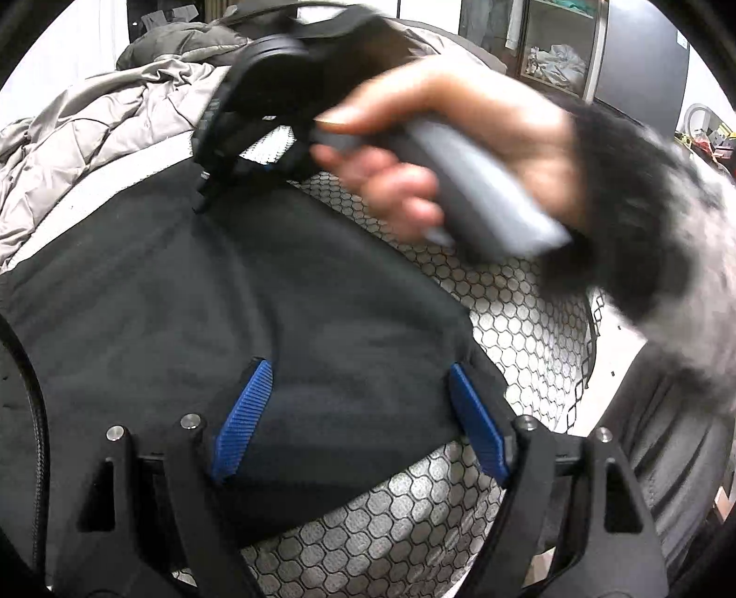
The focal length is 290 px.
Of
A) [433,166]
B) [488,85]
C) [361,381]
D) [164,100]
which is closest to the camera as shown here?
[488,85]

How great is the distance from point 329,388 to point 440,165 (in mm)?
110

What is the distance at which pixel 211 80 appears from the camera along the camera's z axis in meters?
0.382

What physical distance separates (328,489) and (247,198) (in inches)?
7.15

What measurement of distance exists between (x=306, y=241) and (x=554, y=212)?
5.54 inches

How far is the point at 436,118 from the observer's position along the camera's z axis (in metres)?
0.090

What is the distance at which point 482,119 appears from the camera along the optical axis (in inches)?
3.05

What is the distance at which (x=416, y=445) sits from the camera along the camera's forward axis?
118 millimetres

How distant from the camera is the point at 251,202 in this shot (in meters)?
0.175

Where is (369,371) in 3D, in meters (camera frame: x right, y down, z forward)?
(0.001, 0.036, 0.140)

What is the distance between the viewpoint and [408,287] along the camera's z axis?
6.34 inches

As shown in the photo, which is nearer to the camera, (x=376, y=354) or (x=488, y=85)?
(x=488, y=85)

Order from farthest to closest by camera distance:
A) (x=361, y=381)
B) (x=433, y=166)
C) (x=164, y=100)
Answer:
(x=164, y=100) > (x=361, y=381) > (x=433, y=166)

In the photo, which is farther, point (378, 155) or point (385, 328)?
point (385, 328)

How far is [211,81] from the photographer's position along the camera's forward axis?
381mm

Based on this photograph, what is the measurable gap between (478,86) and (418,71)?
23 mm

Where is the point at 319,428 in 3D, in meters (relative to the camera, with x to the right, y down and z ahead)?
(-0.022, 0.060, 0.122)

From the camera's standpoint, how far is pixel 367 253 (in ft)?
0.563

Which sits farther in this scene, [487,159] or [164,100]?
[164,100]

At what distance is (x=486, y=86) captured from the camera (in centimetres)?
7.1

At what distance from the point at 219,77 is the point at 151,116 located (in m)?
0.158

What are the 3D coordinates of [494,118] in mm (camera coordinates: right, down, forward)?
(43, -60, 75)
